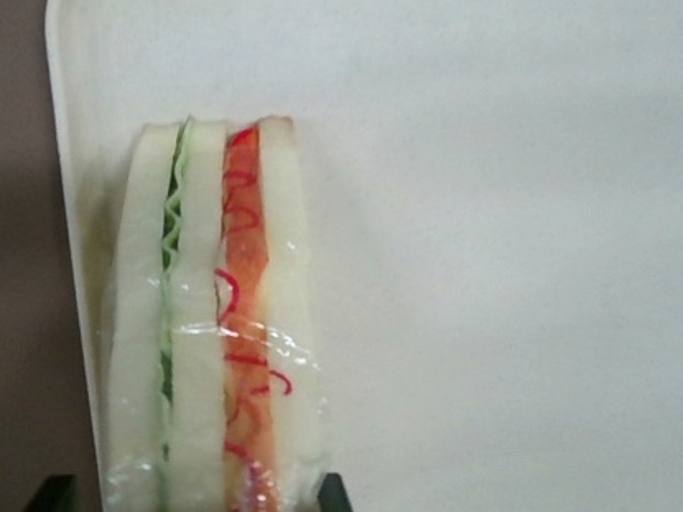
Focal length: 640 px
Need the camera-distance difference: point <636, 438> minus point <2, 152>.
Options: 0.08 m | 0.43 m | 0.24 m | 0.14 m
0.08 m
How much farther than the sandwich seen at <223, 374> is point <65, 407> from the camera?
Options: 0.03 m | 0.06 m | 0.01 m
0.06 m
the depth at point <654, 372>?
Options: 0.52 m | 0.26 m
0.26 m
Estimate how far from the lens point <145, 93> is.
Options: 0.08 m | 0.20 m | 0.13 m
0.20 m
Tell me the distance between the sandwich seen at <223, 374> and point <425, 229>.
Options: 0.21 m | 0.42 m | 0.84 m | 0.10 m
0.10 m
